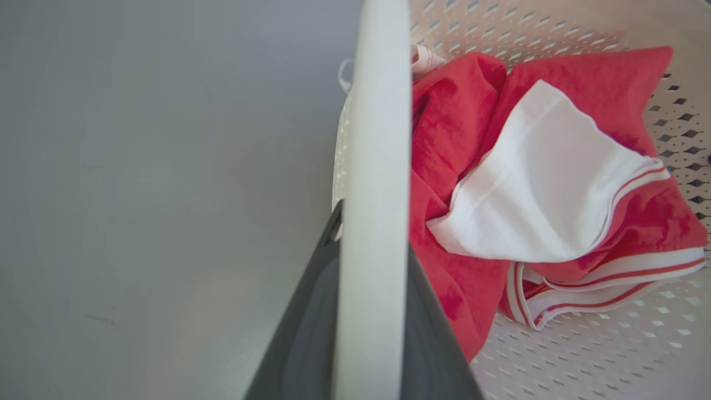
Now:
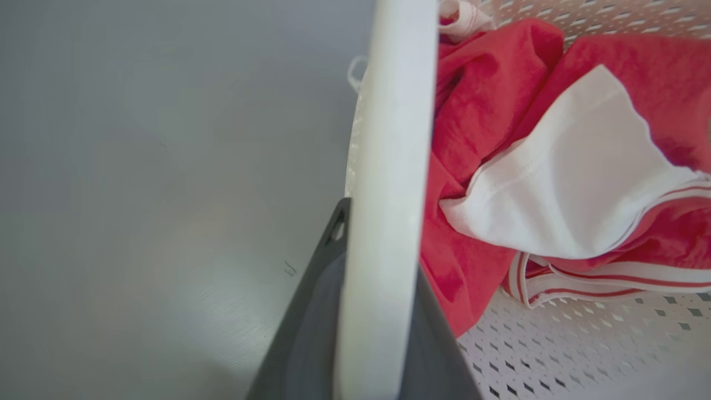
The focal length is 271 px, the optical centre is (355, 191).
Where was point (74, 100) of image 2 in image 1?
[64, 202]
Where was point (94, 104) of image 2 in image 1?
[85, 202]
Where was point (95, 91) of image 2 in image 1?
[85, 189]
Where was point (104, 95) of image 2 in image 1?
[95, 191]
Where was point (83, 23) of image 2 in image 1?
[64, 123]
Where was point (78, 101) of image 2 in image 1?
[68, 203]
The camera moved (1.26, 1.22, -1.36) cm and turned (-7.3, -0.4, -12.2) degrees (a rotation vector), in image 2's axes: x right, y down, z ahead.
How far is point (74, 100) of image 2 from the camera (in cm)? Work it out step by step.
Same point in image 1: (64, 202)
Lens distortion: too large to triangulate
Depth ~ 25.6 cm
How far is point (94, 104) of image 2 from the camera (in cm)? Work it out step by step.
Same point in image 1: (85, 202)
Lens distortion: too large to triangulate
Depth ~ 26.2 cm
